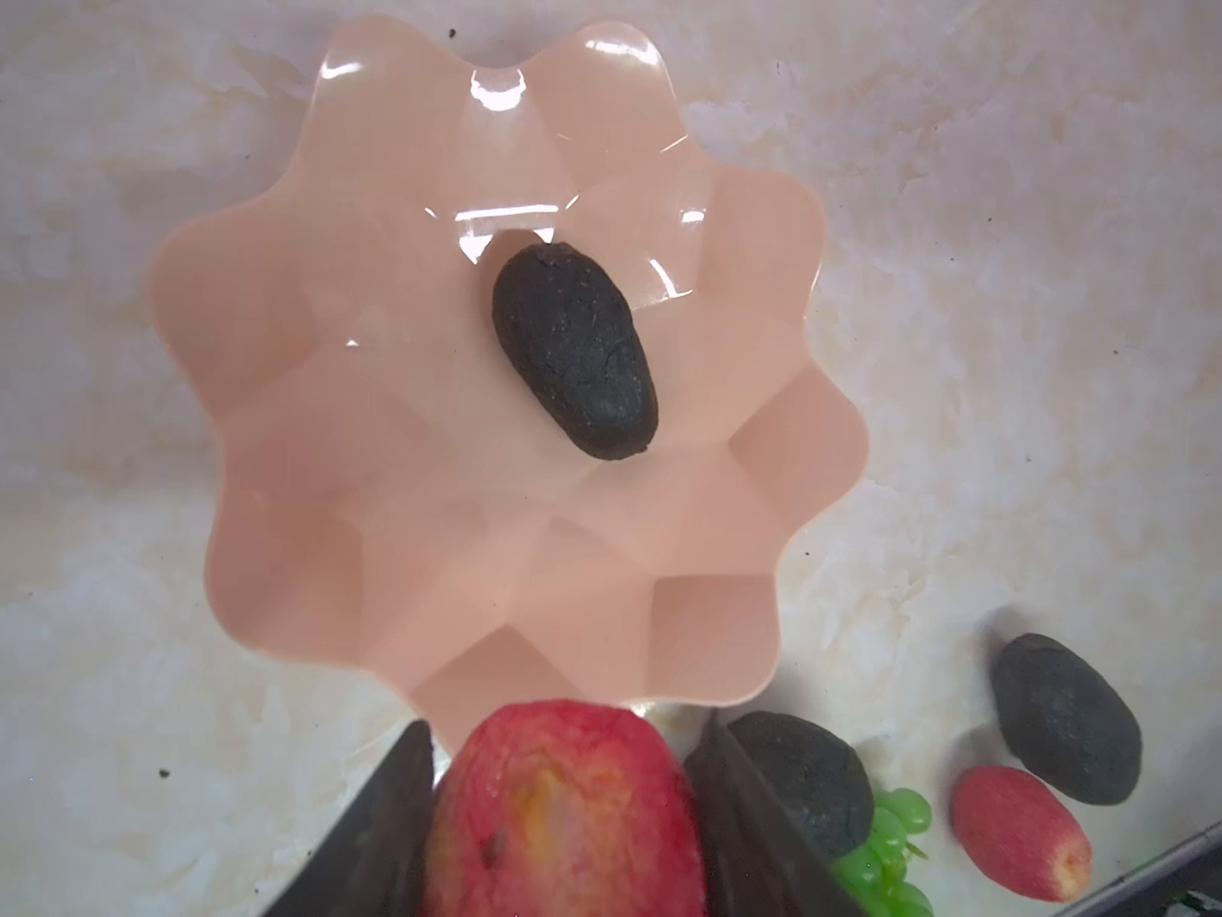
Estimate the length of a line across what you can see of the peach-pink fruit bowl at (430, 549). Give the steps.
Actual size: about 23.0 cm
Edges: (214, 426), (805, 310)
Size in the image = sqrt((805 - 214)^2 + (426 - 310)^2) = 602 px
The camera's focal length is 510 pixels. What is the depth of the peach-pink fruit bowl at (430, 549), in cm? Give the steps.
Distance = focal length * actual size / size in the image = 510 * 23.0 / 602 = 19.5 cm
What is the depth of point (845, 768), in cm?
22.2
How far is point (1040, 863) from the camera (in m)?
0.252
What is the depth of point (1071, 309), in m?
0.341
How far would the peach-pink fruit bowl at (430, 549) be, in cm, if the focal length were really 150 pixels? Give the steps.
Distance = focal length * actual size / size in the image = 150 * 23.0 / 602 = 5.7 cm
